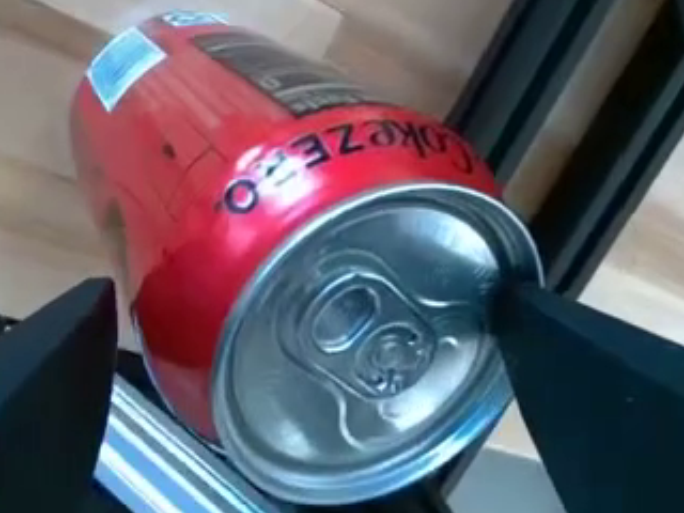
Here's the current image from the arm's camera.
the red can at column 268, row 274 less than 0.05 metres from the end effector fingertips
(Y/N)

Y.

